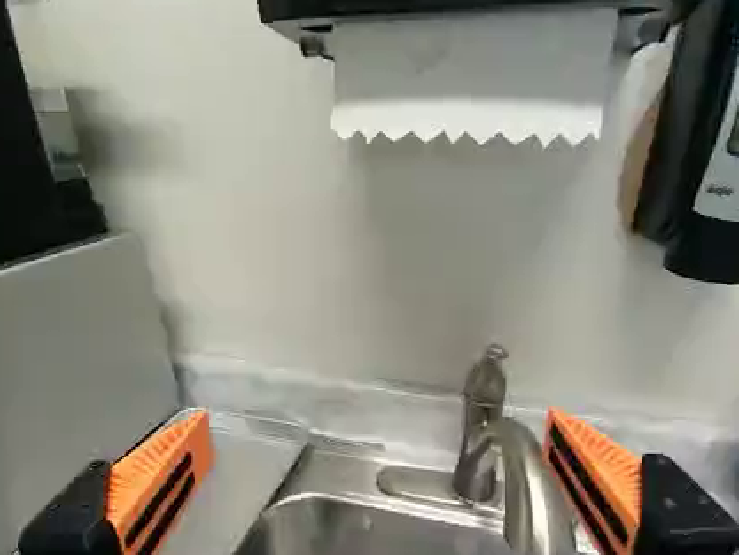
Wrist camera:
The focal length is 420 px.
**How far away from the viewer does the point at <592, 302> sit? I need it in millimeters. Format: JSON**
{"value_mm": 527}

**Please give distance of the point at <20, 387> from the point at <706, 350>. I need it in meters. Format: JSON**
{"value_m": 0.78}

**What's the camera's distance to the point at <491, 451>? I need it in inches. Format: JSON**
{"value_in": 17}

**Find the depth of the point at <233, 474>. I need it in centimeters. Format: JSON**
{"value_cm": 57}

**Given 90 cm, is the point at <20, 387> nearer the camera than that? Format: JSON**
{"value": true}

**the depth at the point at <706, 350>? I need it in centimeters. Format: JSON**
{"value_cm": 51}

